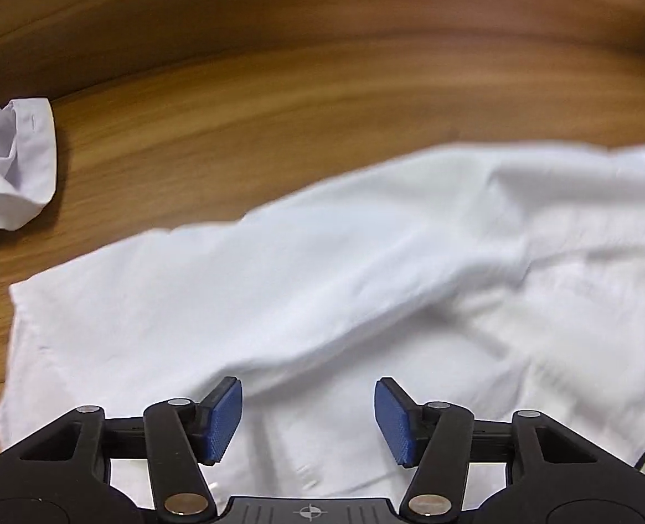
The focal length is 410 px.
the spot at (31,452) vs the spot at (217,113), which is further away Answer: Between the spot at (31,452) and the spot at (217,113), the greater distance from the camera belongs to the spot at (217,113).
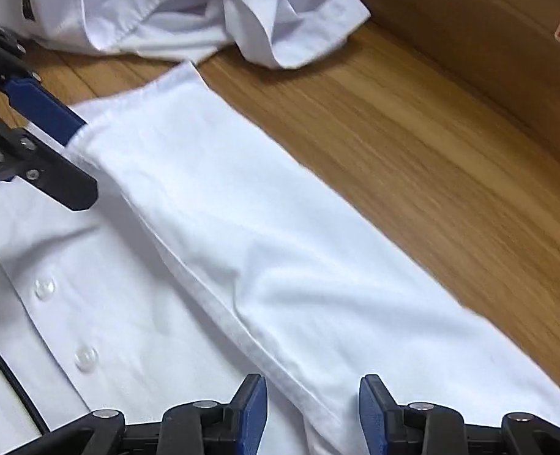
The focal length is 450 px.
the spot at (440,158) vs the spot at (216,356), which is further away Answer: Between the spot at (440,158) and the spot at (216,356), the greater distance from the camera belongs to the spot at (440,158).
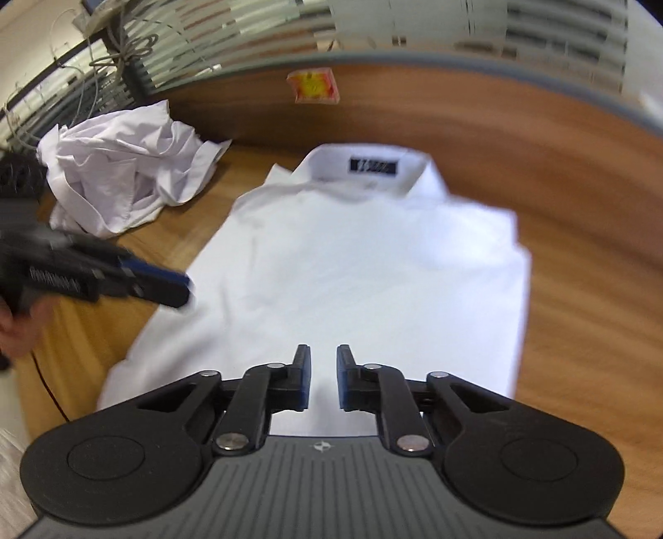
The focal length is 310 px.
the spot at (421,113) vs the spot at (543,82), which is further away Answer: Between the spot at (421,113) and the spot at (543,82), the greater distance from the camera belongs to the spot at (421,113).
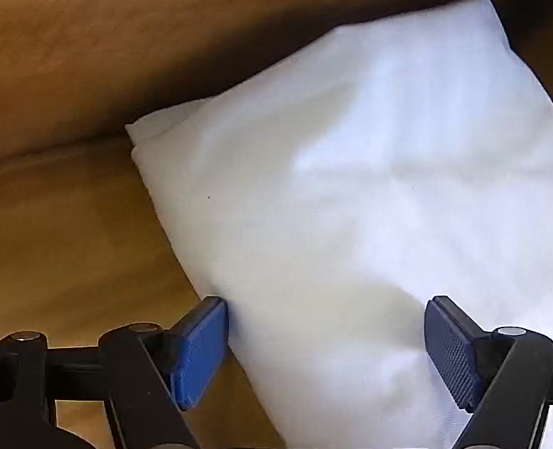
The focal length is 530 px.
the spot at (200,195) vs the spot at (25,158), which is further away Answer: Between the spot at (200,195) and the spot at (25,158), the greater distance from the camera belongs to the spot at (25,158).
